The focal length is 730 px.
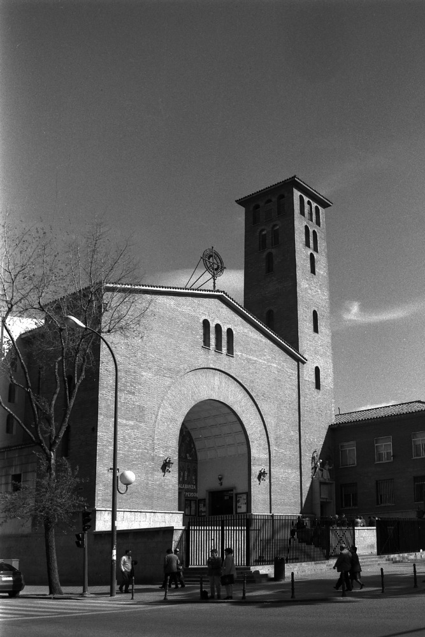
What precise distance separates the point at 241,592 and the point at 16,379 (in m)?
19.1

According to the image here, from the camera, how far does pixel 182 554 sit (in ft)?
90.7

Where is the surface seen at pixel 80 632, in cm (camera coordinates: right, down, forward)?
(-235, 560, 1301)

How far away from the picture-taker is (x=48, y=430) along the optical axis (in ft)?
105

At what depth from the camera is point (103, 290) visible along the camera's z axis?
28891 millimetres

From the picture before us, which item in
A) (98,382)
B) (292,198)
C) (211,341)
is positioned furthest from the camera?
(292,198)

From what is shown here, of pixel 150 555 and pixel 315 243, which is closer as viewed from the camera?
pixel 150 555

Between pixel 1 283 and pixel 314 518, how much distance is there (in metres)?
16.9

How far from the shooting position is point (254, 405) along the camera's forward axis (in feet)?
129

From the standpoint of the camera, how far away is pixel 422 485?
40.9 metres

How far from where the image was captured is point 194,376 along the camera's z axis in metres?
36.5

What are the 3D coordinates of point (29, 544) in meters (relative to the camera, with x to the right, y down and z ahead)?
(-8.13, 10.07, 32.47)

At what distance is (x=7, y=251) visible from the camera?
83.6 feet

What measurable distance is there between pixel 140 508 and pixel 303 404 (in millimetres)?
14275

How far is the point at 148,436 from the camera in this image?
109 feet

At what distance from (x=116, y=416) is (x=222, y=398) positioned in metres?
14.0

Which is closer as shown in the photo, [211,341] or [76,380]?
[76,380]

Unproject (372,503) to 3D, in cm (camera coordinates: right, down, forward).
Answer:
(932, 1079, 4256)

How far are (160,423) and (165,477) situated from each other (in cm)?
248

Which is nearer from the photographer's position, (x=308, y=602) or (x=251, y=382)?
(x=308, y=602)

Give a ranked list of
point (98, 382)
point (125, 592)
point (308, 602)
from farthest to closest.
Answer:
point (98, 382) → point (125, 592) → point (308, 602)

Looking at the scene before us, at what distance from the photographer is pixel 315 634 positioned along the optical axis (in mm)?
12195

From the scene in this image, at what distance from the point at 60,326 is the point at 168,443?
10.1 meters
